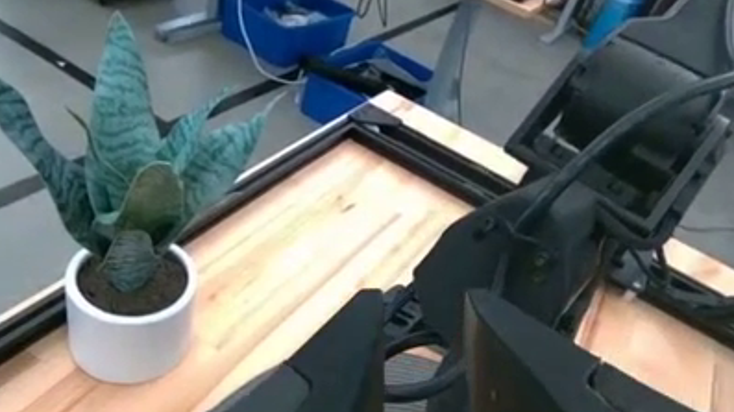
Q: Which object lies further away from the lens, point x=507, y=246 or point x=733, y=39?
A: Point x=733, y=39 is further.
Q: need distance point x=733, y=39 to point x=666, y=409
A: Looks like 1.0 feet.
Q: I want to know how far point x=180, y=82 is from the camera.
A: Roughly 8.2 feet.
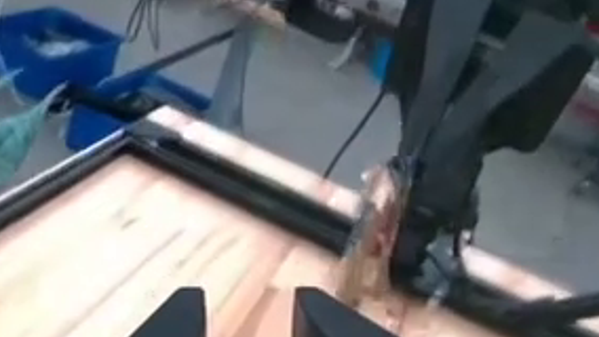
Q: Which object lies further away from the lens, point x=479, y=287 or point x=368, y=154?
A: Point x=368, y=154 is further.
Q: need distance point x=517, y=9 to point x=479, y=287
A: Looks like 2.0 feet.
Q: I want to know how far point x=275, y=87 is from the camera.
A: Roughly 12.7 feet.
